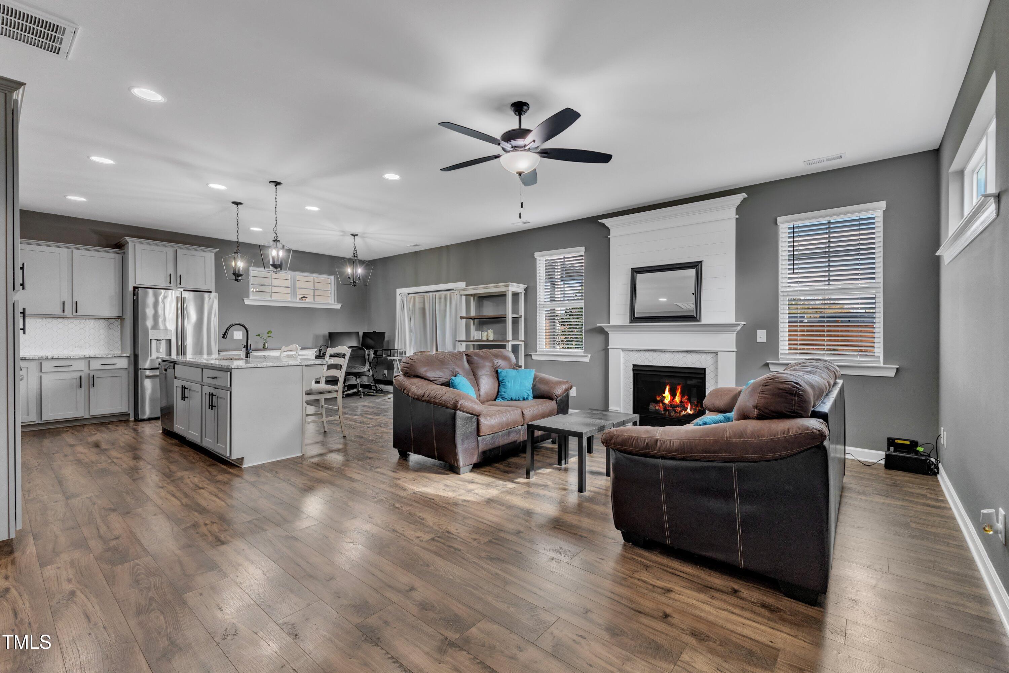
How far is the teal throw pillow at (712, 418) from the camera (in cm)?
253.5
